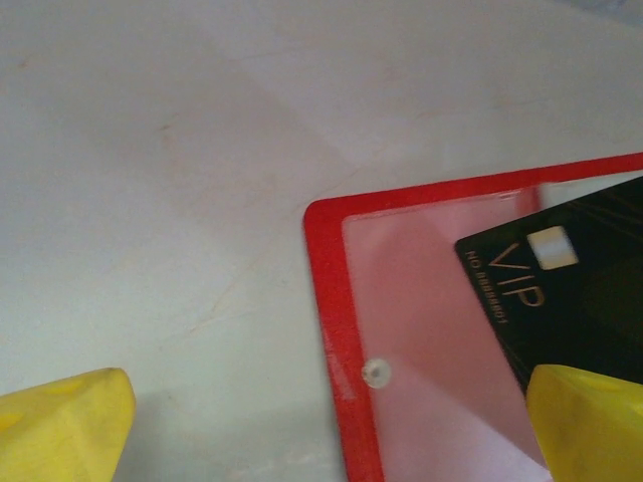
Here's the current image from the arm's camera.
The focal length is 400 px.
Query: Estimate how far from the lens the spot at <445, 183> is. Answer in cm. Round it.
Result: It's roughly 13cm from the lens.
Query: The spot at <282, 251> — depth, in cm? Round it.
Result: About 12cm from the camera.
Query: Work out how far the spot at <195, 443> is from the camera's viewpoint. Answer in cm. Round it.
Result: 11cm, roughly.
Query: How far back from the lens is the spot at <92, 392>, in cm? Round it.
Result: 8cm from the camera.
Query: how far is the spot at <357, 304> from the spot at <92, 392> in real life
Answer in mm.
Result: 72mm
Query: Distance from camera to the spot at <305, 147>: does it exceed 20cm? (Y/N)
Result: N
